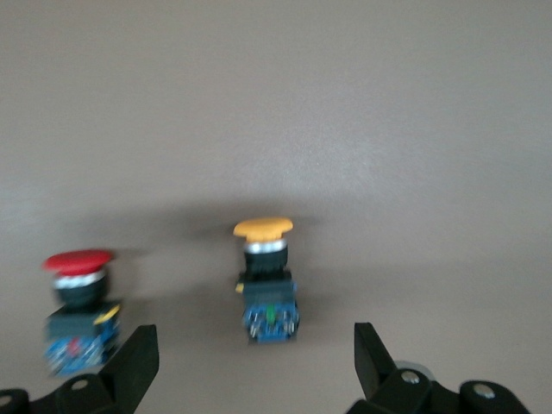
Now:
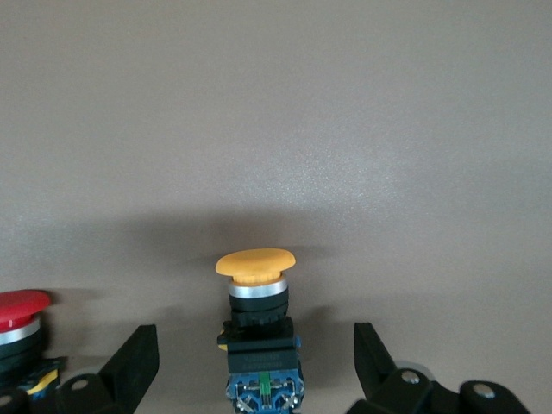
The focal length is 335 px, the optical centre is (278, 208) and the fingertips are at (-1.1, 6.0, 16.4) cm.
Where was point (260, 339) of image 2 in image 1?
[267, 280]
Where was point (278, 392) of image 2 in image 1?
[279, 319]
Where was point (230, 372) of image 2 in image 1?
[245, 305]
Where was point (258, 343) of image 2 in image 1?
[265, 283]
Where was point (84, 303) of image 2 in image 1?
[134, 259]
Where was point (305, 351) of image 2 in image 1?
[301, 297]
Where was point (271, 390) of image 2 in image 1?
[274, 319]
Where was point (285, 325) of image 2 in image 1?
[285, 272]
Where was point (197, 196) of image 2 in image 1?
[217, 179]
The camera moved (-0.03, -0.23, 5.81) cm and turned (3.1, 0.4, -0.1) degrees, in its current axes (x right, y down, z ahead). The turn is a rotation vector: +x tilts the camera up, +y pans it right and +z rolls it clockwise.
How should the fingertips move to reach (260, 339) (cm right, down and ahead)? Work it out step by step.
Same point in image 1: (267, 280)
Lens distortion: small
Corrected for the turn = (267, 280) rotated by (-3.1, -0.4, 0.1) degrees = (264, 299)
Disparity in y = 299 - 339 = -40 px
Pixels from centre = 299 - 208 = 91 px
Depth = (focal length * move down - pixels from centre * move ahead) / disparity = (335 * (-0.23) - 91 * 5.81) / (-40) = (-77.05 - 528.71) / (-40) = -605.76 / (-40) = 15.1 cm
Right of the camera = (x - centre x) * depth / focal length = (260 - 278) * 15.1 / 335 = -0.8 cm
Down from the camera = (y - centre y) * depth / focal length = (339 - 208) * 15.1 / 335 = 5.9 cm
From the fingertips = (right, down, depth) - fingertips = (-0.8, 5.9, 15.1) - (-1.1, 6.0, 16.4) = (0.3, -0.1, -1.3) cm
Is that point where the fingertips would close? yes
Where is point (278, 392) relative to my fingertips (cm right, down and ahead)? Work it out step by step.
Same point in image 1: (279, 319)
Lens distortion: small
Corrected for the turn = (279, 319) rotated by (-3.1, -0.4, 0.1) degrees = (276, 340)
Disparity in y = 340 - 392 = -52 px
Pixels from centre = 340 - 208 = 132 px
Depth = (focal length * move down - pixels from centre * move ahead) / disparity = (335 * (-0.23) - 132 * 5.81) / (-52) = (-77.05 - 766.92) / (-52) = -843.97 / (-52) = 16.2 cm
Right of the camera = (x - centre x) * depth / focal length = (278 - 278) * 16.2 / 335 = 0.0 cm
Down from the camera = (y - centre y) * depth / focal length = (392 - 208) * 16.2 / 335 = 8.9 cm
From the fingertips = (right, down, depth) - fingertips = (0.0, 8.9, 16.2) - (-1.1, 6.0, 16.4) = (1.1, 2.9, -0.2) cm
Is that point where the fingertips would close? no
